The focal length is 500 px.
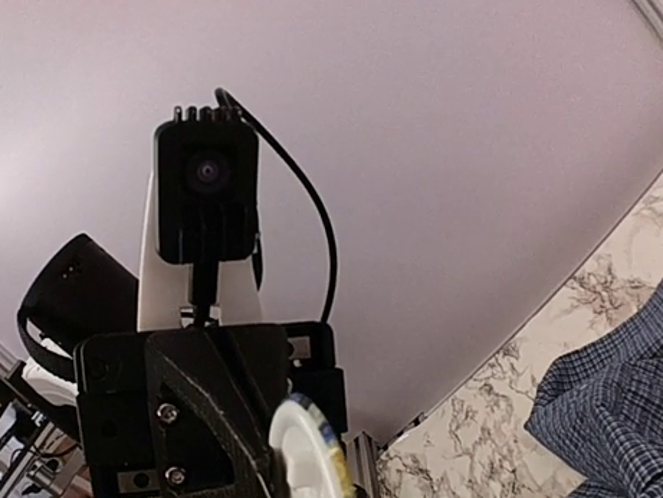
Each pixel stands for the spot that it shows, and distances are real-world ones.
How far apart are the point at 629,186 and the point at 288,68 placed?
0.490 m

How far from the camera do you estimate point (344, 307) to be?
64.3cm

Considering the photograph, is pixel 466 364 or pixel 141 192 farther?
pixel 466 364

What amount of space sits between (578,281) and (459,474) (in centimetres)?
26.3

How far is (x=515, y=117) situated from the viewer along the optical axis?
1.937ft

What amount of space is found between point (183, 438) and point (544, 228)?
590 millimetres

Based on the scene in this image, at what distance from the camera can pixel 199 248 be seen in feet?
0.550

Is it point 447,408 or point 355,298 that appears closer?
point 447,408

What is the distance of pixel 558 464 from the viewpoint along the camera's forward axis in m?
0.378

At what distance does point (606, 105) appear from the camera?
23.29 inches

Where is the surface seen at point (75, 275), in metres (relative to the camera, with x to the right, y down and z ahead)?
(-0.126, 0.012, 0.222)

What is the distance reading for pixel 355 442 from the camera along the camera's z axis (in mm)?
679

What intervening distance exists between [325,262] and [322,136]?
0.158m

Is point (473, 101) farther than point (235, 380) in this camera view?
Yes

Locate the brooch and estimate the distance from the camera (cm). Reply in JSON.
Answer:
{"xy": [312, 494], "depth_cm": 8.0}

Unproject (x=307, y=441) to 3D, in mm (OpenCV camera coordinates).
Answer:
(-4, 34, 83)

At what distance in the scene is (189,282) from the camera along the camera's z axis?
0.182 meters

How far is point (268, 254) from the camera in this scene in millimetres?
620
